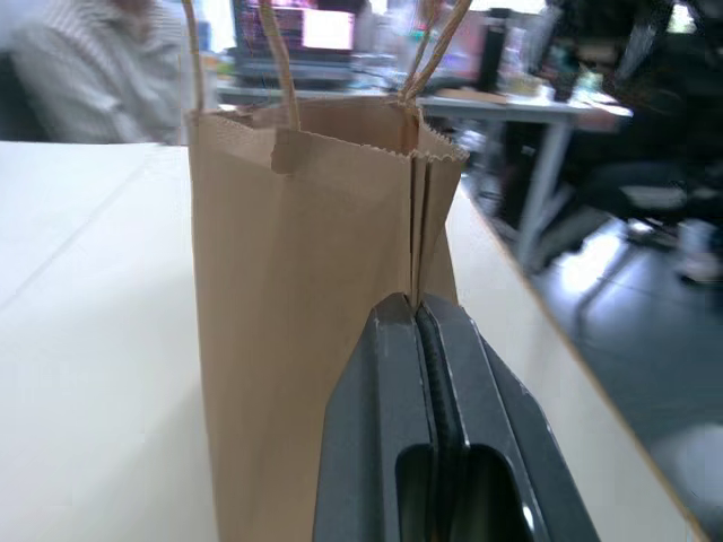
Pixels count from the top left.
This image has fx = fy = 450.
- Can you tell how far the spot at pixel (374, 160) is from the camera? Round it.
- The depth is 10 centimeters.
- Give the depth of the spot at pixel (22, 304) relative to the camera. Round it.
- Maybe 35 centimeters.
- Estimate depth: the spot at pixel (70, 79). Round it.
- Somewhere near 90 centimeters.
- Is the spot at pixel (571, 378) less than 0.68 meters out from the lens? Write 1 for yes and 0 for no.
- 1
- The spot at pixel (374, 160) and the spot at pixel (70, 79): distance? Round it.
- Looks like 106 centimeters.
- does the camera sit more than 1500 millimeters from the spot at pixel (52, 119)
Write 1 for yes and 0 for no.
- 0
